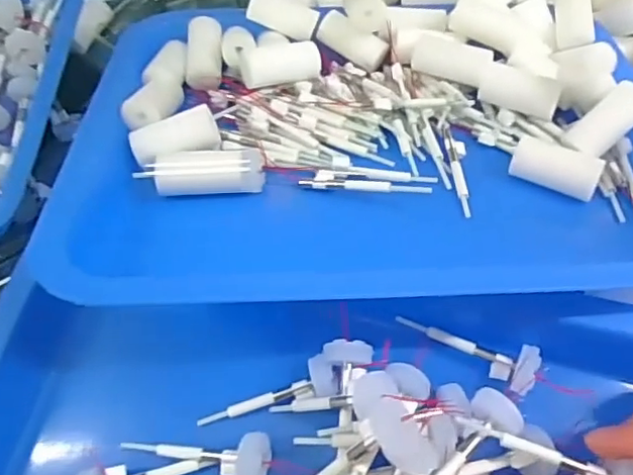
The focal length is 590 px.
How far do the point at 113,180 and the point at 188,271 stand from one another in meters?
0.059

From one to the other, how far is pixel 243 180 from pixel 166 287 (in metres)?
0.061

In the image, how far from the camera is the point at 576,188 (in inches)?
10.82

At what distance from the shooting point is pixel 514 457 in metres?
0.232

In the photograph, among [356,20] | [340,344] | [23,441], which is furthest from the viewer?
[356,20]

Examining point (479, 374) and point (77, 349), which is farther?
point (77, 349)

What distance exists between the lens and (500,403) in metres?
0.231

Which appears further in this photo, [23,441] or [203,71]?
[203,71]

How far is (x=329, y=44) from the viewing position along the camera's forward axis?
1.139 feet

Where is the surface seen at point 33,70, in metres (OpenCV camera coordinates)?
(-0.175, -0.104, 0.369)

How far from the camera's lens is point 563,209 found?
0.898ft

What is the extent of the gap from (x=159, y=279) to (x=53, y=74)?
0.188 meters

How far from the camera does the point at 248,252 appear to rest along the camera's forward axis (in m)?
0.270

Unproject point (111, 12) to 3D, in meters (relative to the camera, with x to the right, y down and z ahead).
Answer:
(-0.149, -0.164, 0.430)

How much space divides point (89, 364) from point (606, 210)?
0.865 feet

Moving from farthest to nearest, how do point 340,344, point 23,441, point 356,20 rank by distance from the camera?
point 356,20, point 23,441, point 340,344

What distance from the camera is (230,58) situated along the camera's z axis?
0.331 metres

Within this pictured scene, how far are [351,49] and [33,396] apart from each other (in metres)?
0.248

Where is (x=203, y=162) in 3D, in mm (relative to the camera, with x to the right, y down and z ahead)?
(-52, -35, 271)

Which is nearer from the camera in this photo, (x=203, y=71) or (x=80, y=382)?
(x=80, y=382)

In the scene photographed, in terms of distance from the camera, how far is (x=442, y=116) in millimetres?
310

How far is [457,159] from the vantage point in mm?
294

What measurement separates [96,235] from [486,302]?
0.560ft
